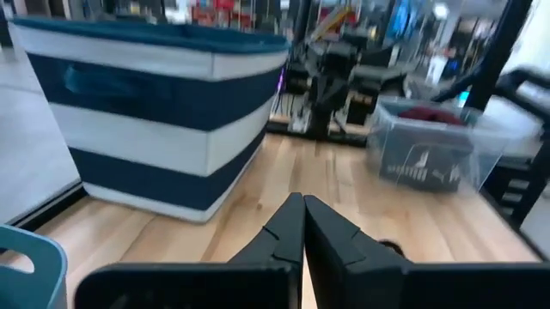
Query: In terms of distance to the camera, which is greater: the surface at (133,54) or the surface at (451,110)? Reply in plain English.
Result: Probably the surface at (451,110).
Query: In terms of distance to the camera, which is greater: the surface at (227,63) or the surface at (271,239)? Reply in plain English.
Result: Probably the surface at (227,63).
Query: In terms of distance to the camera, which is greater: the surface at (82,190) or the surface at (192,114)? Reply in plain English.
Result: Probably the surface at (82,190).
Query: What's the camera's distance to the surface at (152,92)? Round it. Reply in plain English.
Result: About 14 in.
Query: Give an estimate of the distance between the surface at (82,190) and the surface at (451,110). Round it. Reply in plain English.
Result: Roughly 35 in in a straight line.
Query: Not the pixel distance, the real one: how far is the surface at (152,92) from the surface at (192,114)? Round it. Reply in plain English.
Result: roughly 2 in
